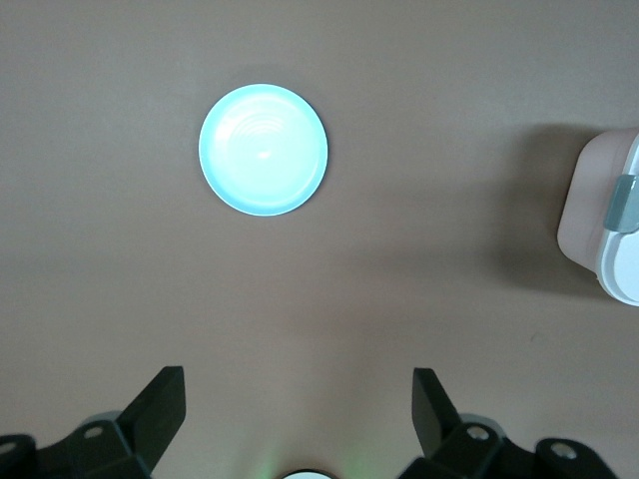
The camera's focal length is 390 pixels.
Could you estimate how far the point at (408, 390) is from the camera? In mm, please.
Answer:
662 millimetres
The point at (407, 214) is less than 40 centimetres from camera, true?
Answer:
nope
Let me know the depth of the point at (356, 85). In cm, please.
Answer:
55.4 centimetres
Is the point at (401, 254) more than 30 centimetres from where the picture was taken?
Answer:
yep
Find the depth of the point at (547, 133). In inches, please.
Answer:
22.2 inches
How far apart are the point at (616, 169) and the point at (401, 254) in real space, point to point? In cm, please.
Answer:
29.3 centimetres
